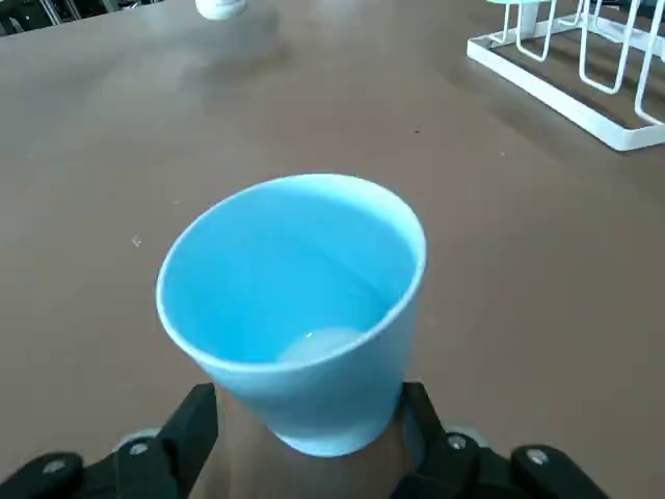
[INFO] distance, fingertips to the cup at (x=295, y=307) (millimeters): 34
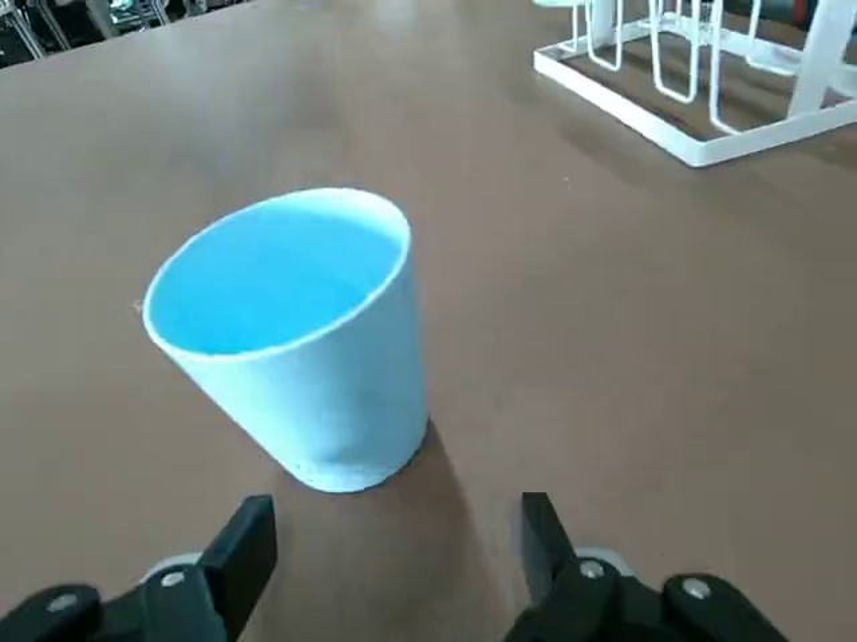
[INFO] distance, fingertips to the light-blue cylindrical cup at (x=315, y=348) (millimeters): 62
